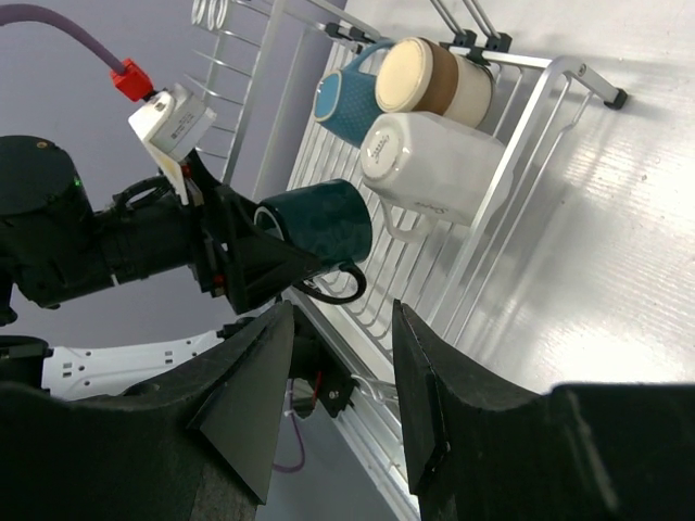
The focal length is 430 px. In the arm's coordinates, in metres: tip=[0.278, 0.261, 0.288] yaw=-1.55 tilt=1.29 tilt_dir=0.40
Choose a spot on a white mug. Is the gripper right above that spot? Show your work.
White mug: at (428, 165)
Going straight down, the gripper lands at: (647, 334)
Gap right in the picture ≈ -0.076 m
Gap up in the picture ≈ 0.120 m
Picture right, in the arm's axes = (cos(yaw), sin(yaw)) = (cos(-1.55), sin(-1.55)) = (0.021, -1.000)
Picture up, in the arm's axes = (-sin(yaw), cos(yaw)) = (1.000, 0.021)
Move = gap right · picture right + gap up · picture up = -0.076 · (0.021, -1.000) + 0.120 · (1.000, 0.021) = (0.118, 0.079) m
Target = tip + move = (0.278, 0.261) + (0.118, 0.079) = (0.396, 0.340) m
Distance to move = √(0.118² + 0.079²) = 0.142 m
Lined up (within 0.02 m)? 0.142 ≥ 0.02, so no
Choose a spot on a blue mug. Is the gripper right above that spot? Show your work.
Blue mug: at (345, 109)
Going straight down, the gripper lands at: (647, 334)
Gap right in the picture ≈ -0.172 m
Gap up in the picture ≈ 0.212 m
Picture right, in the arm's axes = (cos(yaw), sin(yaw)) = (cos(-1.55), sin(-1.55)) = (0.021, -1.000)
Picture up, in the arm's axes = (-sin(yaw), cos(yaw)) = (1.000, 0.021)
Move = gap right · picture right + gap up · picture up = -0.172 · (0.021, -1.000) + 0.212 · (1.000, 0.021) = (0.208, 0.176) m
Target = tip + move = (0.278, 0.261) + (0.208, 0.176) = (0.486, 0.437) m
Distance to move = √(0.208² + 0.176²) = 0.272 m
Lined up (within 0.02 m)? 0.272 ≥ 0.02, so no
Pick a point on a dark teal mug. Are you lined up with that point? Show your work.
Dark teal mug: at (321, 217)
Going straight down, the gripper lands at: (647, 334)
Gap right in the picture ≈ -0.195 m
Gap up in the picture ≈ 0.108 m
Picture right, in the arm's axes = (cos(yaw), sin(yaw)) = (cos(-1.55), sin(-1.55)) = (0.021, -1.000)
Picture up, in the arm's axes = (-sin(yaw), cos(yaw)) = (1.000, 0.021)
Move = gap right · picture right + gap up · picture up = -0.195 · (0.021, -1.000) + 0.108 · (1.000, 0.021) = (0.104, 0.197) m
Target = tip + move = (0.278, 0.261) + (0.104, 0.197) = (0.382, 0.458) m
Distance to move = √(0.104² + 0.197²) = 0.223 m
Lined up (within 0.02 m)? 0.223 ≥ 0.02, so no
